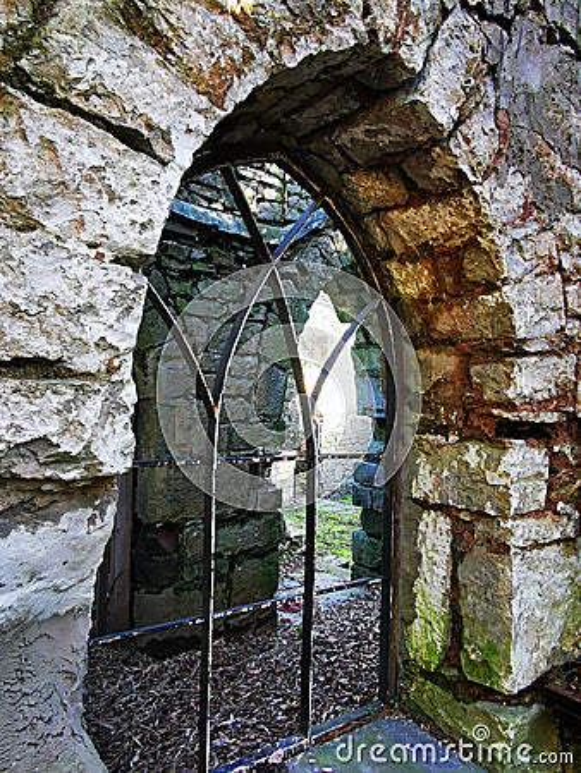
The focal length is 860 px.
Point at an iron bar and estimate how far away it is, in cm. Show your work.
Position in the image: (310, 445)
Edges: (227, 167), (310, 729)
Span in the image = √((310 - 227)² + (729 - 167)²) = 568 px
Actual span ≈ 154.1 cm
Distance from the camera = focal length · actual span / span in the image = 860 · 154.1 / 568 = 233.3 cm
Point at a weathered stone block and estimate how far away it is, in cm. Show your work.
Position in the image: (432, 593)
Edges: (427, 669), (437, 512)
Span in the image = √((437 - 427)² + (669 - 512)²) = 157 px
Actual span ≈ 44.7 cm
Distance from the camera = focal length · actual span / span in the image = 860 · 44.7 / 157 = 244.9 cm
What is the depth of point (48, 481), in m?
1.777
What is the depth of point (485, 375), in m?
2.371
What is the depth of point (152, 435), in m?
3.579
